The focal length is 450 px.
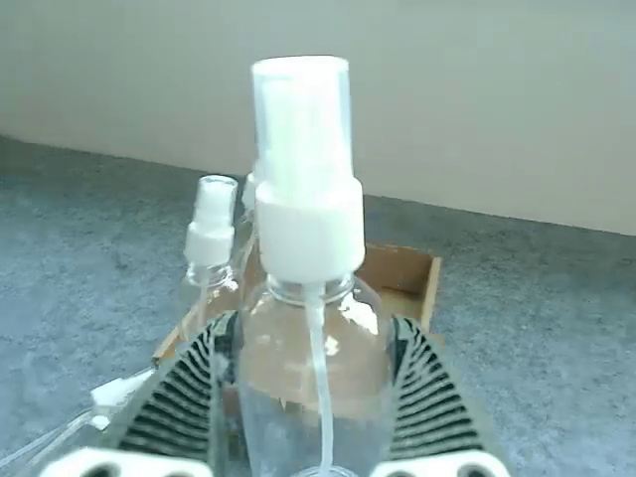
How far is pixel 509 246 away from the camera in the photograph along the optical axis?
0.430m

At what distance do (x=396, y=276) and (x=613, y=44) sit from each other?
0.264 m

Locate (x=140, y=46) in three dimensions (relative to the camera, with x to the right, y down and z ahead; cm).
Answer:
(-21.0, -21.5, 50.1)

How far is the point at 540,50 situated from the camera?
391mm

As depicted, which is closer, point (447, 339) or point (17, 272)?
point (447, 339)

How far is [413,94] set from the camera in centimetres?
44.4

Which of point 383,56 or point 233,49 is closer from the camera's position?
point 383,56

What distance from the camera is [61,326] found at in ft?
1.109

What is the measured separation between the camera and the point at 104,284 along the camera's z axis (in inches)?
14.88

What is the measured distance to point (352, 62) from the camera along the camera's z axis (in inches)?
17.53

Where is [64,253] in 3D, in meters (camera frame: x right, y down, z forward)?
(-0.243, 0.014, 0.413)

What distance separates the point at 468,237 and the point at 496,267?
50 millimetres

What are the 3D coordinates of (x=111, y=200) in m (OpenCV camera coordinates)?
(-0.238, -0.043, 0.493)

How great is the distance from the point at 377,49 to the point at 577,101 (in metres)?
0.189

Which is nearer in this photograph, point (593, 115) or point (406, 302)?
point (406, 302)

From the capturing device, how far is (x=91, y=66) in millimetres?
531

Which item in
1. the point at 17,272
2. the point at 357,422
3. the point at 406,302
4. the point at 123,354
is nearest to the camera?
the point at 357,422

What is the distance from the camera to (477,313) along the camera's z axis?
355 mm

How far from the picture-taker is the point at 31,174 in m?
0.541

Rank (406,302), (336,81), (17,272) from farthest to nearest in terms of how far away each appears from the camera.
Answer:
(17,272) → (406,302) → (336,81)

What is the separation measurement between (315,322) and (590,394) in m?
0.274

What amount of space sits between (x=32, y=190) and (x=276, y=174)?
54.0 centimetres
